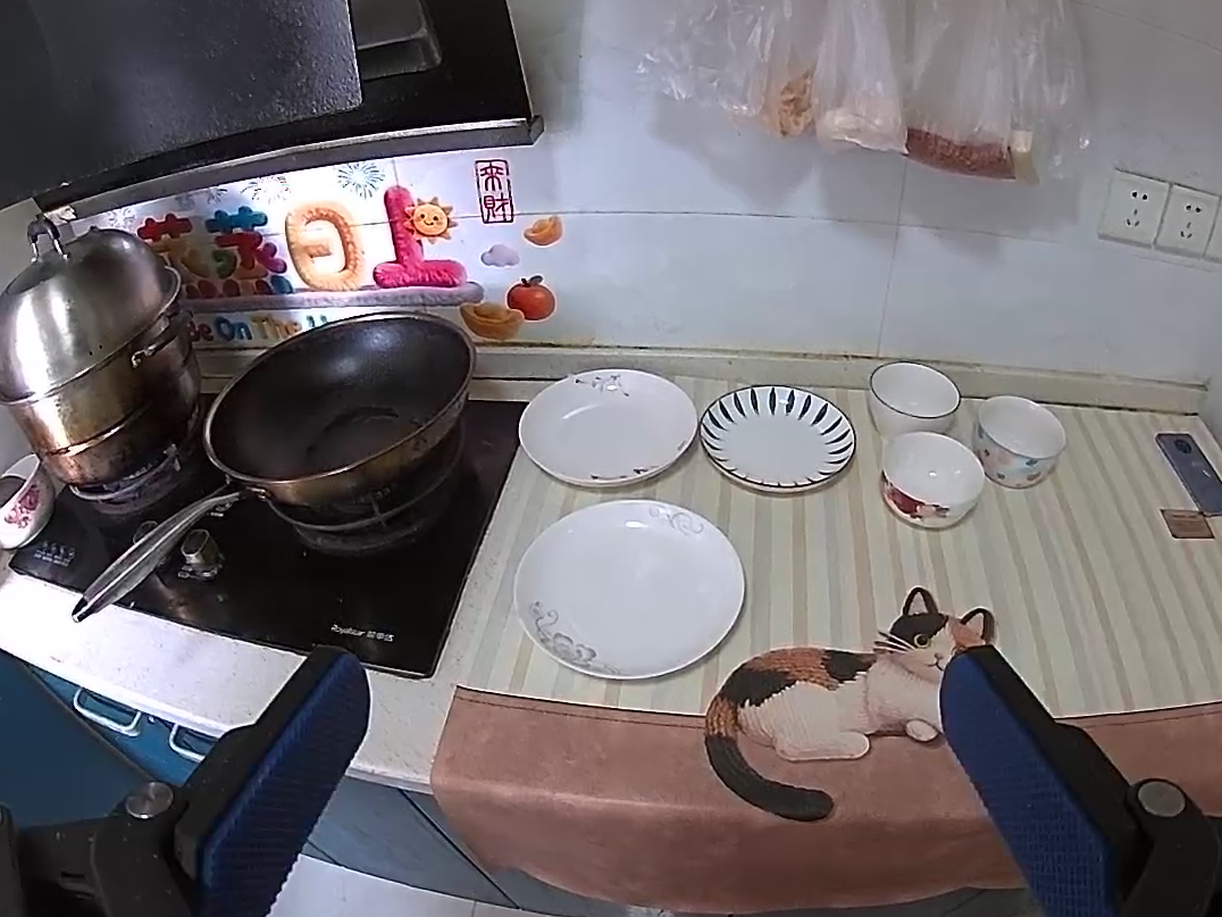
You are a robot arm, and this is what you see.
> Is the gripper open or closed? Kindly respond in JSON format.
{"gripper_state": "open"}
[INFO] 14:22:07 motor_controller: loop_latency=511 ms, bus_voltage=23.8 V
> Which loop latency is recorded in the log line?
The recorded loop latency is 511 ms.
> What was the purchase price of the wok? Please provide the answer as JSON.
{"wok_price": null, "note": "The price cannot be determined from the photo."}
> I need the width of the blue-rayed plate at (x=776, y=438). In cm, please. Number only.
18.4
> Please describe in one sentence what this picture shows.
The picture shows a kitchen counter with plates and bowls on a striped mat decorated with a cat, beside a black stove holding a wok and a lidded metal pot, with two blue-padded gripper jaws in the foreground.
